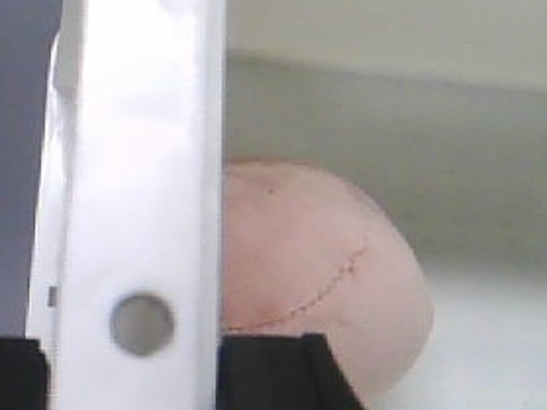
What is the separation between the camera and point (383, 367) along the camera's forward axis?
0.371m

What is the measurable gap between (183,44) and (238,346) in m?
0.032

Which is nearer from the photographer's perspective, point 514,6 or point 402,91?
point 514,6

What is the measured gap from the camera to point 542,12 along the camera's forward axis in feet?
1.852

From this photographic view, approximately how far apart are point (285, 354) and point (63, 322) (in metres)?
0.025

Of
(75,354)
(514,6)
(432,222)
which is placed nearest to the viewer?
(75,354)

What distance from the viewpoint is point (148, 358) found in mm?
91

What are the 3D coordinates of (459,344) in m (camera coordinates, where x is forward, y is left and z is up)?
(0.702, -0.126, -0.095)

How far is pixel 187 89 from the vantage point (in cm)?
10.1

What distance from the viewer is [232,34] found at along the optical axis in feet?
2.392

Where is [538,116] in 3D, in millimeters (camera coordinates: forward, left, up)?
(926, -237, 81)

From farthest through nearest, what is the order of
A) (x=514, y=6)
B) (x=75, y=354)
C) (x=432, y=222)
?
(x=432, y=222)
(x=514, y=6)
(x=75, y=354)

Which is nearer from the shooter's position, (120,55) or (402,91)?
(120,55)

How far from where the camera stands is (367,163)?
31.84 inches

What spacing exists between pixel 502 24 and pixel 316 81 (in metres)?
0.260

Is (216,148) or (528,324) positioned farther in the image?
(528,324)

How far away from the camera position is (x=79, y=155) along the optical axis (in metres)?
0.096

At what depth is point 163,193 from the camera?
0.311 feet

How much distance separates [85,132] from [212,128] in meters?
0.013

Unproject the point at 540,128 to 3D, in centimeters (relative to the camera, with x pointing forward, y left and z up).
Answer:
(91.6, -23.6, 7.0)

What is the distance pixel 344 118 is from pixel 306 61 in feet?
0.196

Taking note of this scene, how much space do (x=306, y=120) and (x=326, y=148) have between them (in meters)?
0.031

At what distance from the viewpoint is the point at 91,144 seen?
97 millimetres
